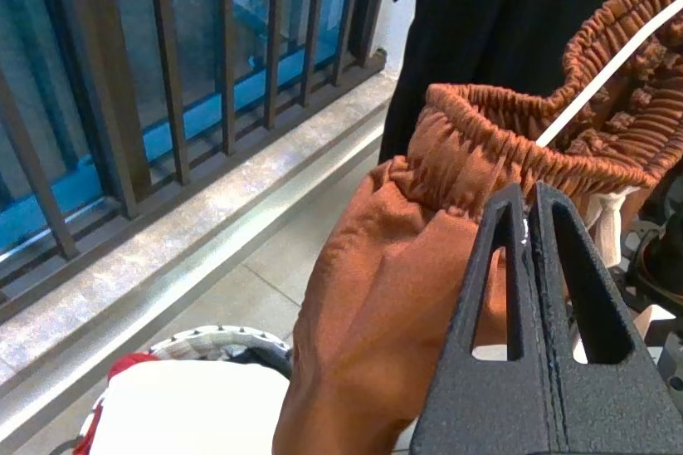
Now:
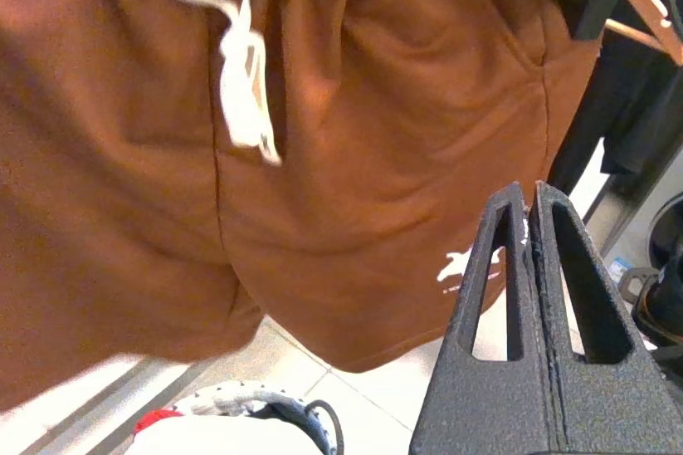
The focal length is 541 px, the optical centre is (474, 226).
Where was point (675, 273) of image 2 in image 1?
[677, 229]
